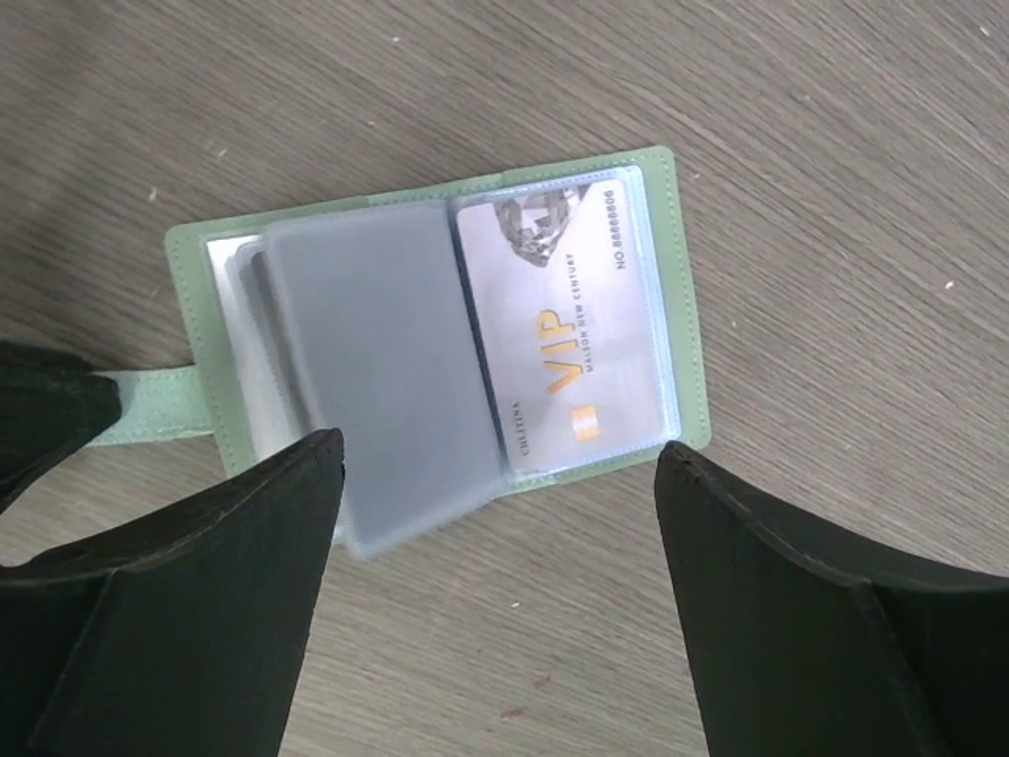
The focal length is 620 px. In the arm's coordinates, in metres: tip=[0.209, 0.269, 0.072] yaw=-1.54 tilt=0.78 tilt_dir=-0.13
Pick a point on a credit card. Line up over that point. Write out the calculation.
Credit card: at (555, 261)
Going straight down, the gripper lands at: (473, 416)
Gap right in the image ≈ 0.026 m
Gap up in the image ≈ 0.049 m
Image right, in the arm's axes = (cos(yaw), sin(yaw)) = (cos(-1.54), sin(-1.54)) = (0.031, -1.000)
Image up, in the arm's axes = (-sin(yaw), cos(yaw)) = (1.000, 0.031)
Move = gap right × image right + gap up × image up = 0.026 × (0.031, -1.000) + 0.049 × (1.000, 0.031) = (0.050, -0.024) m
New position = tip + move = (0.209, 0.269) + (0.050, -0.024) = (0.259, 0.245) m
Length of the move = √(0.050² + (-0.024)²) = 0.055 m
Lined up already (within 0.02 m)? 0.055 ≥ 0.02, so no
